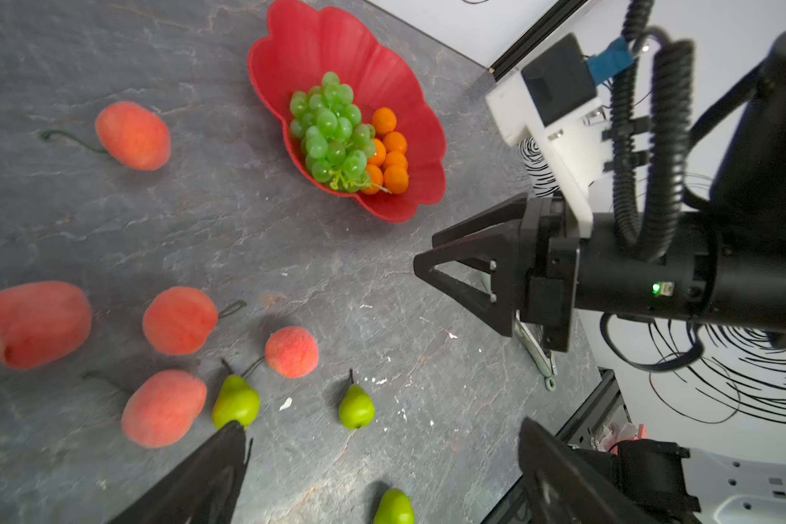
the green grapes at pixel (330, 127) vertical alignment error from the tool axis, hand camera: Up 7.3 cm.
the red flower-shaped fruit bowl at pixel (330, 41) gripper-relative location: Left 5.8 cm, up 15.5 cm, forward 36.7 cm.
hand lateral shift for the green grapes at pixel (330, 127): Left 4.3 cm.
